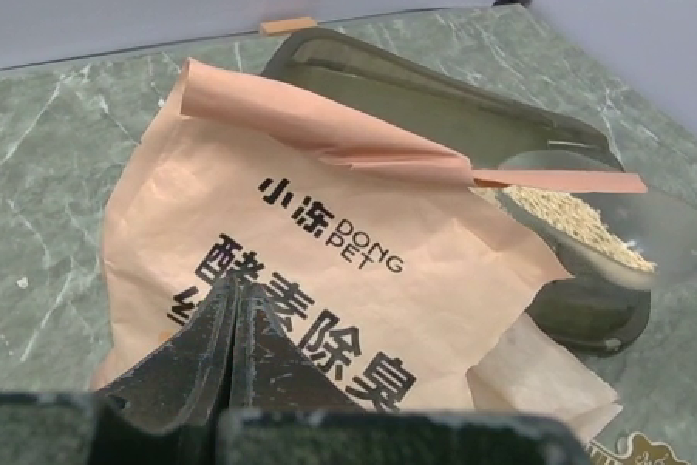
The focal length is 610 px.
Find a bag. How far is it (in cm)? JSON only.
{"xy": [397, 278], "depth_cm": 24.2}
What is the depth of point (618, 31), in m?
0.829
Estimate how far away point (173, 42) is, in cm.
74.0
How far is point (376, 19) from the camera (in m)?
0.826
